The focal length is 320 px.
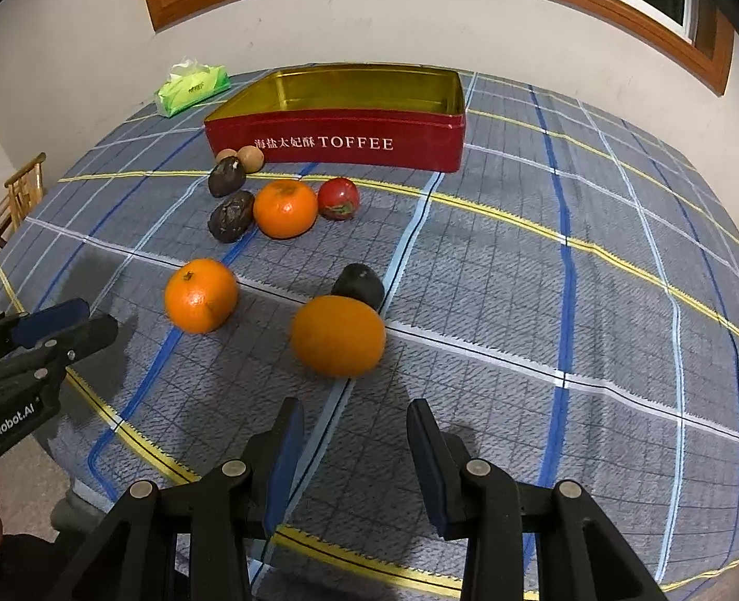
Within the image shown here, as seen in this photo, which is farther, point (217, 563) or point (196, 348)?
point (196, 348)

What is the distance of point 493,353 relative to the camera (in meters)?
0.151

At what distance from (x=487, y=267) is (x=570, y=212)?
0.112 meters

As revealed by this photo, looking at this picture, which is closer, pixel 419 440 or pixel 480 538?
pixel 480 538

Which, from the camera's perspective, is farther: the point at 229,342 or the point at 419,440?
the point at 229,342

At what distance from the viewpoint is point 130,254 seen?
0.210 m

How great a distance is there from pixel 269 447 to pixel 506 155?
306mm

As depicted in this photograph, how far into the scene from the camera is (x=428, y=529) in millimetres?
105

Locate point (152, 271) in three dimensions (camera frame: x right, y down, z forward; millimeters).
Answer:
(-158, -24, 195)

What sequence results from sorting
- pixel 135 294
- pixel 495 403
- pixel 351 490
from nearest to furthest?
pixel 351 490
pixel 495 403
pixel 135 294

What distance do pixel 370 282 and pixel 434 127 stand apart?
5.62 inches

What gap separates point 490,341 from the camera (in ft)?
0.509

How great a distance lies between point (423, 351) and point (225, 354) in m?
0.102

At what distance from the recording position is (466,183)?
0.765 ft

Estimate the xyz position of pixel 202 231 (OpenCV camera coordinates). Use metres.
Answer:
(-0.125, -0.054, 0.215)

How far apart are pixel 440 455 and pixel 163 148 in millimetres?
469

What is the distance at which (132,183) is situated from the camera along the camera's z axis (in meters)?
0.287

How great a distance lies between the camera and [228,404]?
5.46 inches

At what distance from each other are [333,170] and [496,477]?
242 mm

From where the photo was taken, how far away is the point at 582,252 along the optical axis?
0.626 ft

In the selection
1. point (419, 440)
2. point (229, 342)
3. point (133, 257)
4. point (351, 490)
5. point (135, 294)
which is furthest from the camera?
point (133, 257)

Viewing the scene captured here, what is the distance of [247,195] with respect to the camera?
0.191 meters

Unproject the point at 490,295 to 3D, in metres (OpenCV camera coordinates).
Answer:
(0.068, -0.003, 0.171)
